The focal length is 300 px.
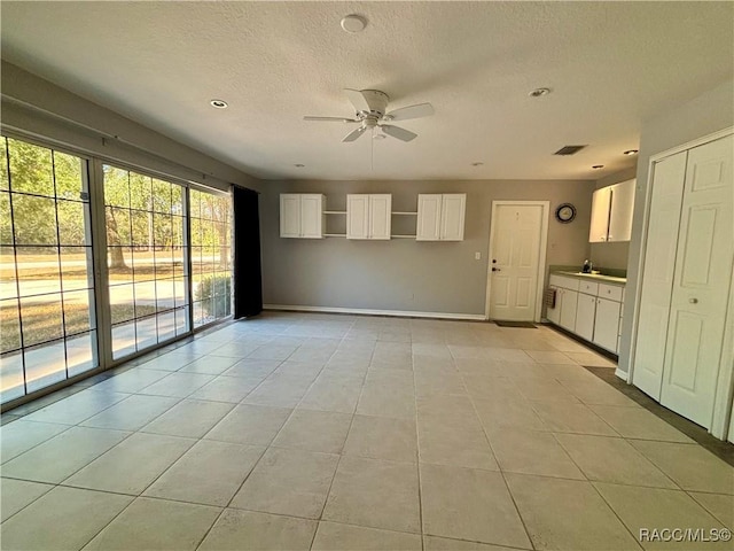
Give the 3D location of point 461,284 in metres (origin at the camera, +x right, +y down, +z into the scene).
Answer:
(1.74, 0.16, 5.43)

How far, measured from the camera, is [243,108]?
2.68 meters

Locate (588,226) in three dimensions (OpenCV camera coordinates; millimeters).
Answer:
(3782, -831, 5043)

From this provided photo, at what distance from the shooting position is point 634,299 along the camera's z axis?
290cm

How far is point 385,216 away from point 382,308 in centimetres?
173

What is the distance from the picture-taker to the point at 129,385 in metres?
2.67

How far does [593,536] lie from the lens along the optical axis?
134 cm

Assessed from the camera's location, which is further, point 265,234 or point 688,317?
point 265,234

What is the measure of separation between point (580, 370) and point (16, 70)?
5500 millimetres

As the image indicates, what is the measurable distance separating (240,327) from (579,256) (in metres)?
5.81

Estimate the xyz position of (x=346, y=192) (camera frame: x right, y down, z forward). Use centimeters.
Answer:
(-38, -156, 557)

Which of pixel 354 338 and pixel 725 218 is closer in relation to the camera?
pixel 725 218

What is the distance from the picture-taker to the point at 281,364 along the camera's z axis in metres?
3.22

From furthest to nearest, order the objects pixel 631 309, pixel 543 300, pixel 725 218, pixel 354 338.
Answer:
pixel 543 300
pixel 354 338
pixel 631 309
pixel 725 218

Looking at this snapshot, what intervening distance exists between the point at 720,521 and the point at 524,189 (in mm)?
4706

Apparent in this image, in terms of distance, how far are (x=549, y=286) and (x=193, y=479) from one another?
18.2ft

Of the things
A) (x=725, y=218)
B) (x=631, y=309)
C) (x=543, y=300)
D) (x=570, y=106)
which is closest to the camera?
(x=725, y=218)

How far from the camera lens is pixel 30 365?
2.40 meters

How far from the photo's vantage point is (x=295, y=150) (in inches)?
153

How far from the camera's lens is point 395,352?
12.0 feet

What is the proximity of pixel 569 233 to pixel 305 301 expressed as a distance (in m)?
4.94

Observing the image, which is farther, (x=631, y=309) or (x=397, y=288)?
(x=397, y=288)

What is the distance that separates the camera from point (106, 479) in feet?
5.28
